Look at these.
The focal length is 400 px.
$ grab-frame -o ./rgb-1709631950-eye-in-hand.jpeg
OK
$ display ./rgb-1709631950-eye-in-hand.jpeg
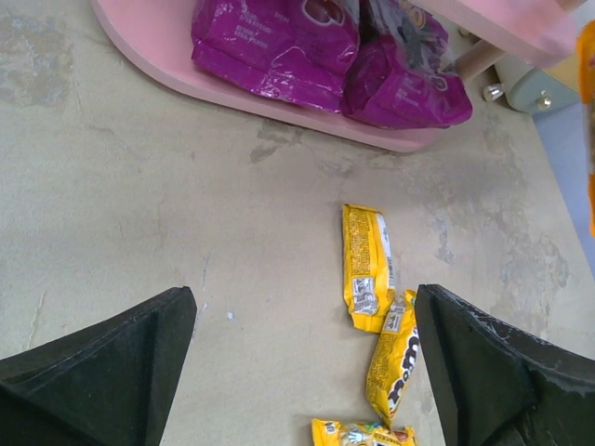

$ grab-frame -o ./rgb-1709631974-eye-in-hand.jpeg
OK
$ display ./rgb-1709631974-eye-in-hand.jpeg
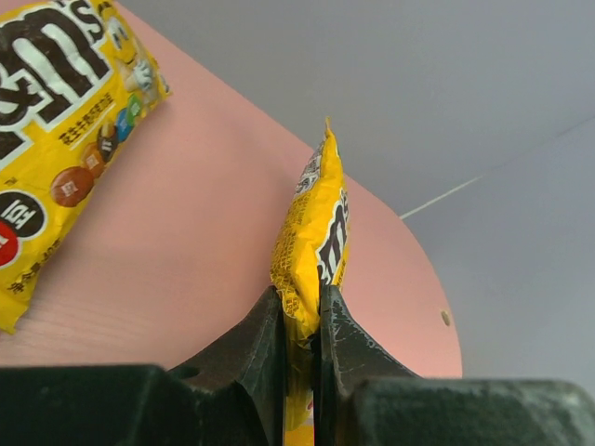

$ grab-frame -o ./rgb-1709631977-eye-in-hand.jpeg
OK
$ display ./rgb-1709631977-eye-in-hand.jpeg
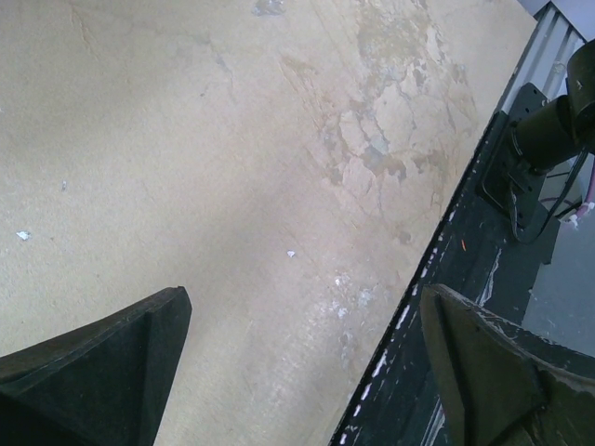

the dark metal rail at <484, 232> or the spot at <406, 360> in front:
The spot at <406, 360>.
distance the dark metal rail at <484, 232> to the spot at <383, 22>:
24.4cm.
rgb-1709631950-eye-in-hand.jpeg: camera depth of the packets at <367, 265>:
37.2cm.
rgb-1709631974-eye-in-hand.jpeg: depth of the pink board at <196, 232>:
17.3cm.
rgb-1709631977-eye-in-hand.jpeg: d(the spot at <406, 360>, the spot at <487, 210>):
17.9cm.
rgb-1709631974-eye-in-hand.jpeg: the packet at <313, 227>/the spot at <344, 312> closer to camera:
The spot at <344, 312>.
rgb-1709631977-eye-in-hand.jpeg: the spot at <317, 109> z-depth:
34.9cm.
